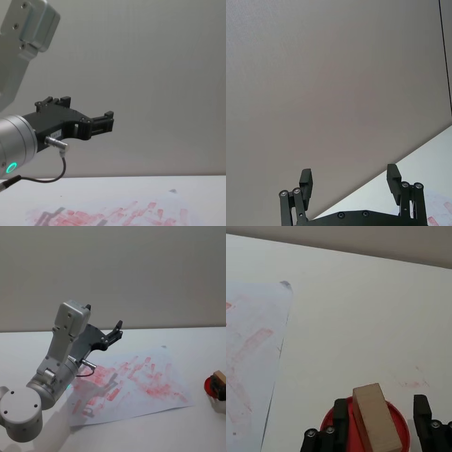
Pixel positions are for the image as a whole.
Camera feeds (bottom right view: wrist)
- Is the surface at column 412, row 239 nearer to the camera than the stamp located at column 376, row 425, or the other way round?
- The stamp located at column 376, row 425
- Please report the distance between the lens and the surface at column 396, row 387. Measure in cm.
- 22.0 centimetres
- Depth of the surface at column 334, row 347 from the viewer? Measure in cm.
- 24.9 centimetres
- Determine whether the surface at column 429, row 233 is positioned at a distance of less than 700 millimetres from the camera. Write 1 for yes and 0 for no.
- 1
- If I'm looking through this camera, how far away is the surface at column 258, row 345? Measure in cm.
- 25.1 centimetres
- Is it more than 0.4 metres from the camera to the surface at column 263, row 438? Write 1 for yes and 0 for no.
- 0
